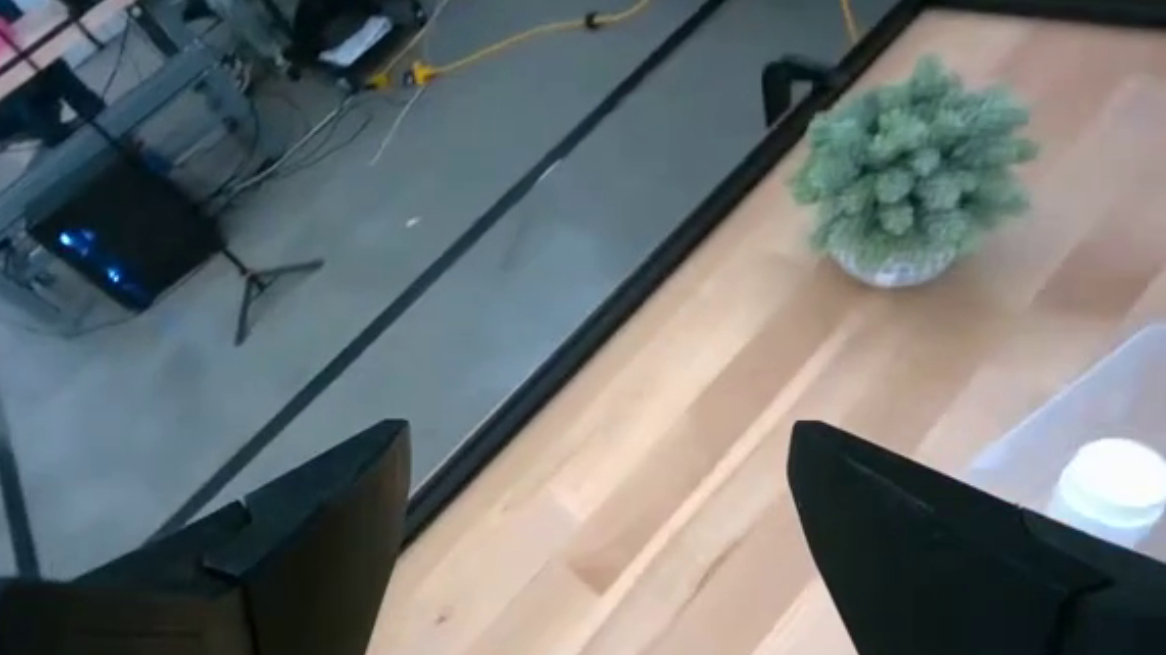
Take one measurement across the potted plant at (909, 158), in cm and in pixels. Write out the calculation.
True size: about 12.6 cm
Endpoints: (873, 90), (961, 254)
Size in pixels = sqrt((961 - 873)^2 + (254 - 90)^2) = 186 px
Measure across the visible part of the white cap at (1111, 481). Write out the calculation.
True size: about 4.3 cm
Endpoints: (1111, 439), (1111, 525)
Size in pixels = 525 - 439 = 86 px
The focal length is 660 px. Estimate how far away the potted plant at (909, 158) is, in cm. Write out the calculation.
Distance = focal length * true size / size in pixels = 660 * 12.6 / 186 = 44.7 cm
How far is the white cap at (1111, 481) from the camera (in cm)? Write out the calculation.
Distance = focal length * true size / size in pixels = 660 * 4.3 / 86 = 33.0 cm
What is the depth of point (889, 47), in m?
0.666
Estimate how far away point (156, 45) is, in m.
2.878
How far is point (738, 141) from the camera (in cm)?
195.7
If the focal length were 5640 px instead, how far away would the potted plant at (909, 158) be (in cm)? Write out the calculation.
Distance = focal length * true size / size in pixels = 5640 * 12.6 / 186 = 382.1 cm
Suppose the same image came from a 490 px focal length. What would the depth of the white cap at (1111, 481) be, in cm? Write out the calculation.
Distance = focal length * true size / size in pixels = 490 * 4.3 / 86 = 24.5 cm
